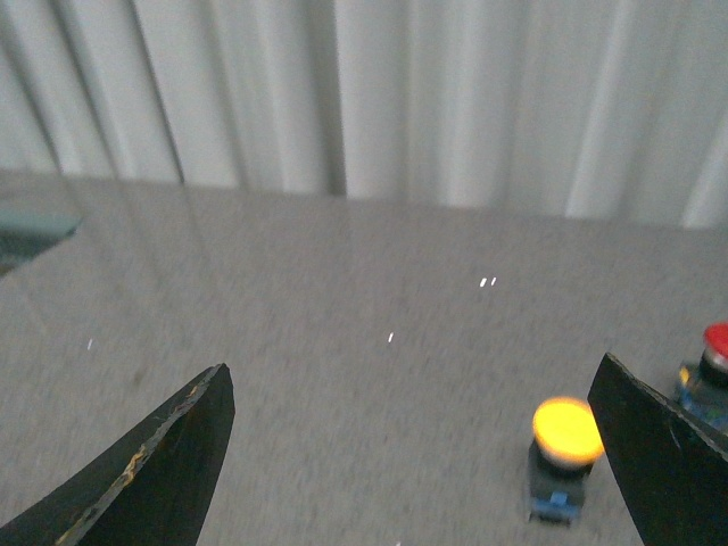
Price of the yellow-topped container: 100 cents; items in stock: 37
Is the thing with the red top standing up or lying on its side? Standing upright
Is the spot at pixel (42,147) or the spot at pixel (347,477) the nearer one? The spot at pixel (347,477).
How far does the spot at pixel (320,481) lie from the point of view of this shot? 30.3 centimeters.
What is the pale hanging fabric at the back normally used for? Covering windows or screening off a space
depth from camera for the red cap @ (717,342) 27.5 centimeters.
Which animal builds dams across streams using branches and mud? The beaver
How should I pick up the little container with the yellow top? Grip it gently around its sides and lift it straight up without squeezing hard.
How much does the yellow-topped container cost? The yellow-topped container costs 100 cents.
